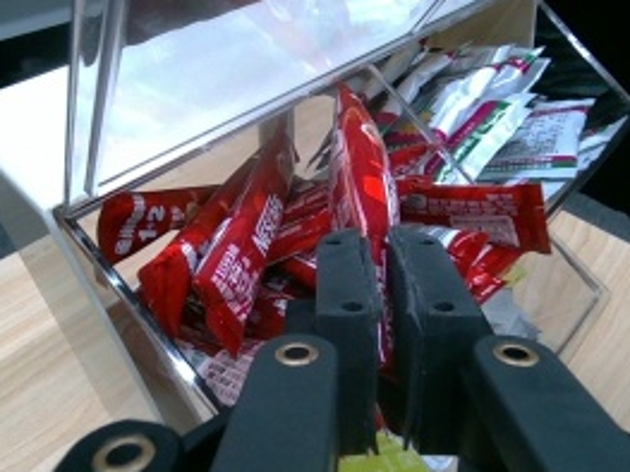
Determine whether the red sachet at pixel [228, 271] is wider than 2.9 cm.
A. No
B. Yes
A.
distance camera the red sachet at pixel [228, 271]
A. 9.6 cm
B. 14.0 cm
B.
